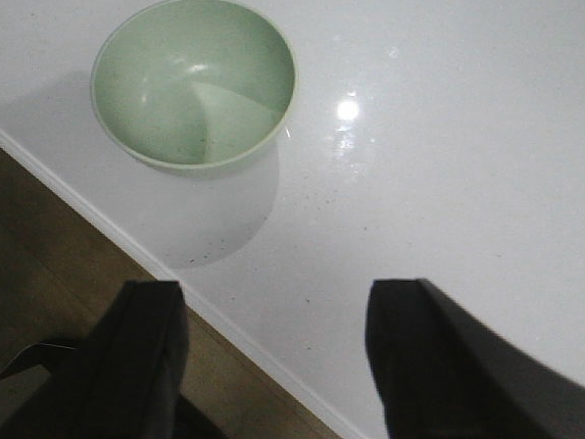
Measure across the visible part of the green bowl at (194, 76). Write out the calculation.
Physical size ~ 13.0 cm
Edge pixels: (92, 83), (294, 83)
Size in pixels = 294 - 92 = 202 px
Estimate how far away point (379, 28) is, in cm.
42.0
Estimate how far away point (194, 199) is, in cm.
35.8
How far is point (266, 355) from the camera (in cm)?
31.6
